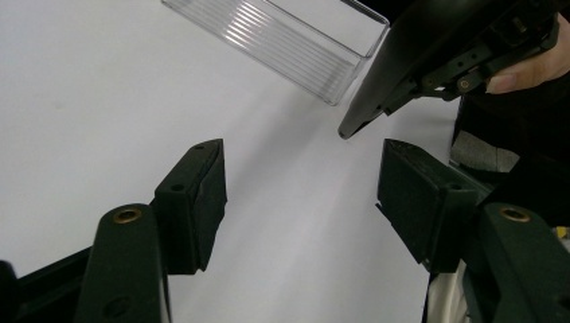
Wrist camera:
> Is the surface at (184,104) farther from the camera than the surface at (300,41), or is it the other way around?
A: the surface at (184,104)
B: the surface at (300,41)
B
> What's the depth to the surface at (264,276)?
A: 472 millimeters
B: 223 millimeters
B
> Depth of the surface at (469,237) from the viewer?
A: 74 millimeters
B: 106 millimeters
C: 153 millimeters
A
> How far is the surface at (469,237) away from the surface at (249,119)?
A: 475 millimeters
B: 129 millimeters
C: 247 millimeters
C
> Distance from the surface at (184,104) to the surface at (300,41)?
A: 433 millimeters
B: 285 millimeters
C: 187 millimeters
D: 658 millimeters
C
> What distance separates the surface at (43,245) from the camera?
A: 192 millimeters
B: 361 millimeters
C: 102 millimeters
A
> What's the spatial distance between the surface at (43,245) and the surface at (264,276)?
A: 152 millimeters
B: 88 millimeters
A
